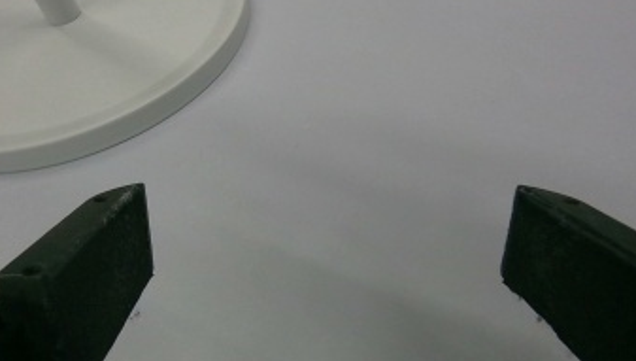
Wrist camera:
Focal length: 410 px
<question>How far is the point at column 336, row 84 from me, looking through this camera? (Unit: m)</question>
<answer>0.19 meters</answer>
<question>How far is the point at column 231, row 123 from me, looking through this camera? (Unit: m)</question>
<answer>0.17 meters</answer>
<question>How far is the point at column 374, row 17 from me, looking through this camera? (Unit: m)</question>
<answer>0.22 meters</answer>
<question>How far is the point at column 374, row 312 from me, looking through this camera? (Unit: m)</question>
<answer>0.13 meters</answer>
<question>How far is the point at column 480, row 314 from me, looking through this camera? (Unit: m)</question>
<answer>0.12 meters</answer>
